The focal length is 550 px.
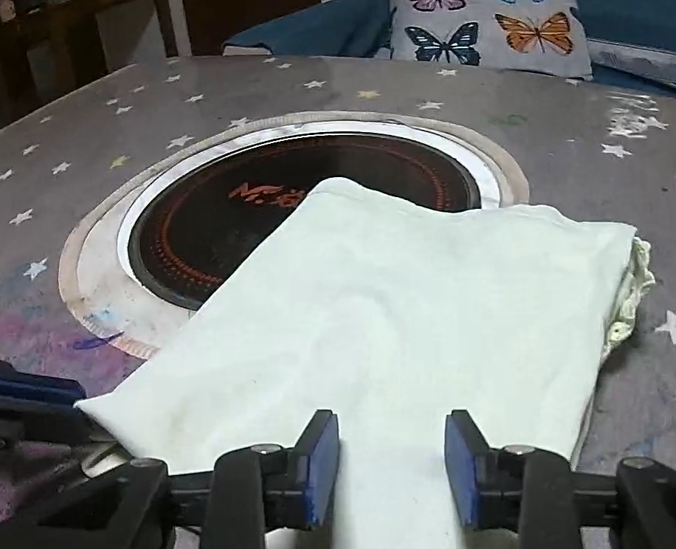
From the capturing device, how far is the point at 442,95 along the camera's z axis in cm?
50.9

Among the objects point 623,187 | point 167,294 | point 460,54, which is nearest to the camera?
point 167,294

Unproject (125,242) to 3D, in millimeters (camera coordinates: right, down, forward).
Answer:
(-145, -22, 353)

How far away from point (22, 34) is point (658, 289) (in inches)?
114.27

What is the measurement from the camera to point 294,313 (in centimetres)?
21.6

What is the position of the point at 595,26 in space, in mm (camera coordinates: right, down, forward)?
(830, -833, 1532)

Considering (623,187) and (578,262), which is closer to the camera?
(578,262)

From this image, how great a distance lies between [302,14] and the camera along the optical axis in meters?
1.708

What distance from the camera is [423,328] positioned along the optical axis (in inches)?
7.43

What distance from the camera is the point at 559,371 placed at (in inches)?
6.37

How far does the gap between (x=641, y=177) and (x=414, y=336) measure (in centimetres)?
26.0

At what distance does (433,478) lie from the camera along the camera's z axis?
0.146 metres

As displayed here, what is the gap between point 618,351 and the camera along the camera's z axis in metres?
0.216

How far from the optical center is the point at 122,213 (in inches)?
15.32

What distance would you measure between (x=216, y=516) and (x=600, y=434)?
16.1cm

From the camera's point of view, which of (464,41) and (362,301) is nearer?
(362,301)

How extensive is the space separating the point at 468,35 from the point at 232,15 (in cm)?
156.9
